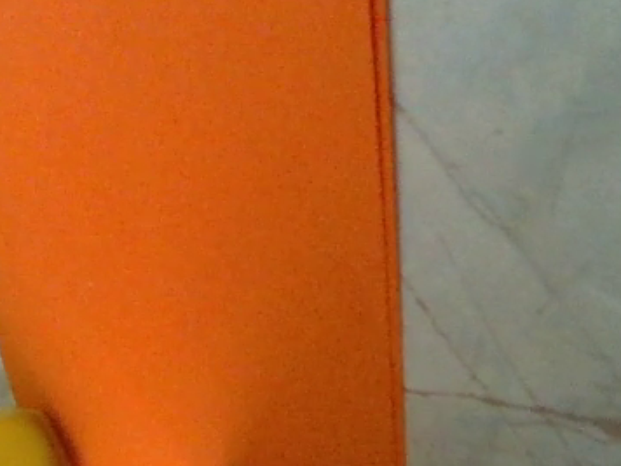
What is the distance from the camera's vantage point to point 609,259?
0.159 feet

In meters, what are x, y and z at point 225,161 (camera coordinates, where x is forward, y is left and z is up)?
(0.066, 0.008, 0.007)

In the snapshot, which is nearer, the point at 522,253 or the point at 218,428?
the point at 522,253

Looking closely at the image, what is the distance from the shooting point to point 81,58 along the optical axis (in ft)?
0.248

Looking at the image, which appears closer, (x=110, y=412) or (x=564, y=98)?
(x=564, y=98)

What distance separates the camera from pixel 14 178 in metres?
0.095

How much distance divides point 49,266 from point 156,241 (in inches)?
1.14

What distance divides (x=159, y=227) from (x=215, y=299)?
11 mm

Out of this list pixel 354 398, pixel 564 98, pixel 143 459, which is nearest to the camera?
pixel 564 98

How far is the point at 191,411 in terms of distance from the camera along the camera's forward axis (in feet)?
0.287

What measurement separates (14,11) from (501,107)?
6.1cm

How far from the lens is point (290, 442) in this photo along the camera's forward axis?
77mm

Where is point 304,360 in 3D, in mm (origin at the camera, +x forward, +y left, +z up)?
(69, 1, -13)

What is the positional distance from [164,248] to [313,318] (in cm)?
2.2

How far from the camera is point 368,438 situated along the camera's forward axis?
0.069 m

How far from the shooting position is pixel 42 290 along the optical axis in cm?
10.3

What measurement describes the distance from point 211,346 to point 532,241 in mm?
41

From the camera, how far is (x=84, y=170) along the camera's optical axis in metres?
0.083

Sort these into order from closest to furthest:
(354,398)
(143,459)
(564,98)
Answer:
1. (564,98)
2. (354,398)
3. (143,459)

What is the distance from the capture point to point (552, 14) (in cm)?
4.5

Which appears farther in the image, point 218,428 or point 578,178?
point 218,428

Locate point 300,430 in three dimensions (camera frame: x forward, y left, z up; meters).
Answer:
(0.075, 0.001, -0.022)
